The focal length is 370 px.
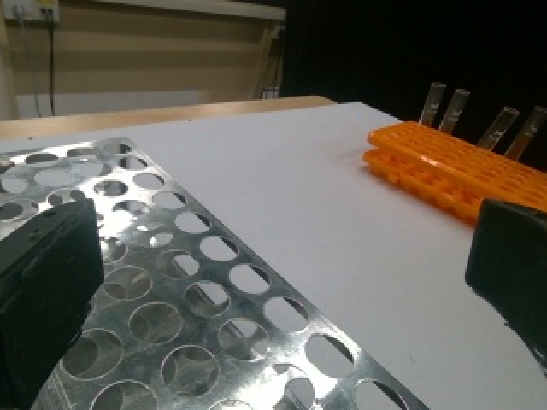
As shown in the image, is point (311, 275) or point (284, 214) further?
point (284, 214)

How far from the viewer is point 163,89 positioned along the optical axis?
5.515 ft

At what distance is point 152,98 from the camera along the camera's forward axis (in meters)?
1.674

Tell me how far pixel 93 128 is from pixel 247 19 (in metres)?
1.511

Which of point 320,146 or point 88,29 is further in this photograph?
point 88,29

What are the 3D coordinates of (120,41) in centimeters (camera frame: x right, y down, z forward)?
(-62.1, -66.2, 145.4)

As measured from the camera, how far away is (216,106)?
25.17 inches

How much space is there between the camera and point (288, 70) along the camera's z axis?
1.578 metres

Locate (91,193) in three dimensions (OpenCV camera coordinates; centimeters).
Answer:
(-9.9, -0.6, 19.4)

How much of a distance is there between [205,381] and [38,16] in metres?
1.548

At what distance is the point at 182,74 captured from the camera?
1.704 m

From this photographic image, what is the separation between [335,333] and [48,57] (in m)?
1.572

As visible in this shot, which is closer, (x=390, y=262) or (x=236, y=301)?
(x=236, y=301)

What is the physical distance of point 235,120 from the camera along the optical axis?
0.542 metres

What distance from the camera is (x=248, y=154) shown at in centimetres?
45.1

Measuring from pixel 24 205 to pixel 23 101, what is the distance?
1.497 m

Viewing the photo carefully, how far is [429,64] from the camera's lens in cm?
122.2

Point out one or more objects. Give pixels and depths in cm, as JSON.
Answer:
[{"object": "orange rack", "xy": [481, 171], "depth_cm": 42.4}, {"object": "metal rack", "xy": [164, 282], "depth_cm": 15.4}]
